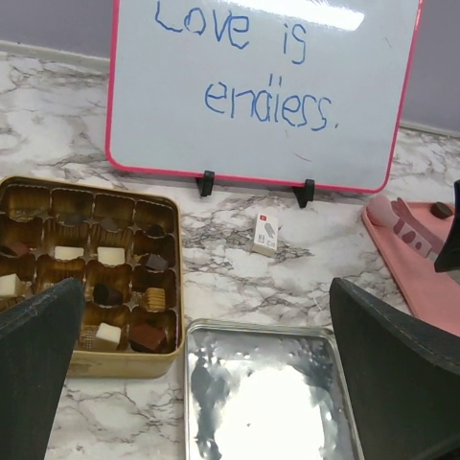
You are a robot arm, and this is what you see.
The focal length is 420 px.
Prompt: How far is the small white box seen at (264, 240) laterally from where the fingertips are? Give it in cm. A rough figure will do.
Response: right by 6 cm

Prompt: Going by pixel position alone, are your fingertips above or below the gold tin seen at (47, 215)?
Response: below

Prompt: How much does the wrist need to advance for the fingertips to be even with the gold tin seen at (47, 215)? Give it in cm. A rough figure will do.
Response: about 19 cm

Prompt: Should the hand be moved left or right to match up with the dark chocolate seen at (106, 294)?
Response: left

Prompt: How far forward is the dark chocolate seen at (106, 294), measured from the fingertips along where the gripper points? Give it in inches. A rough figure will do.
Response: about 5 in

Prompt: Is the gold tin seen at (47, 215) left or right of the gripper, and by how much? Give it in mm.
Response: left by 162 mm

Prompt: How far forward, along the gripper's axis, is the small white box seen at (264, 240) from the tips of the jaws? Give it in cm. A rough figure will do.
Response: about 25 cm

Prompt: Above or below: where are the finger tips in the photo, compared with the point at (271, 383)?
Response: above

